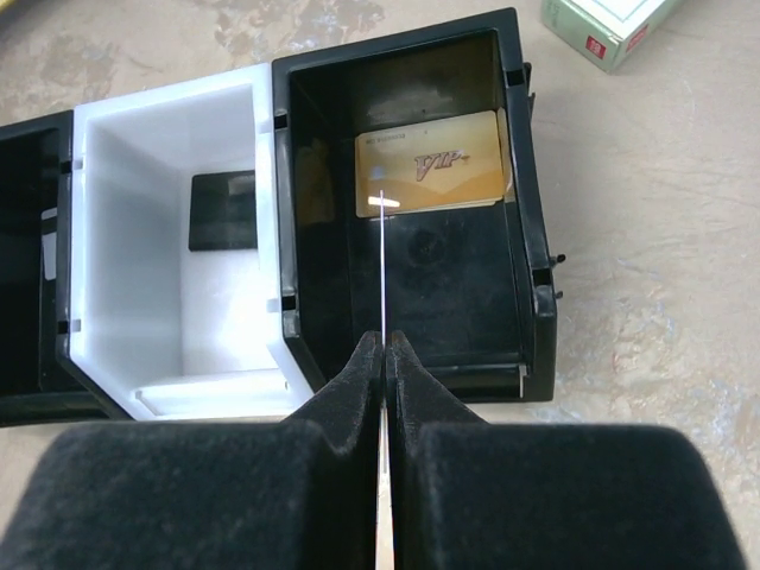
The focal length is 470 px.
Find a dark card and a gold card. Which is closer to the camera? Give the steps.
Dark card: at (223, 210), depth ≈ 31.3 cm
Gold card: at (430, 162), depth ≈ 28.3 cm
Depths: 28.3 < 31.3
Closer: gold card
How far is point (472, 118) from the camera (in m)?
0.281
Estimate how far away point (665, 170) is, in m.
0.257
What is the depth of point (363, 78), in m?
0.242
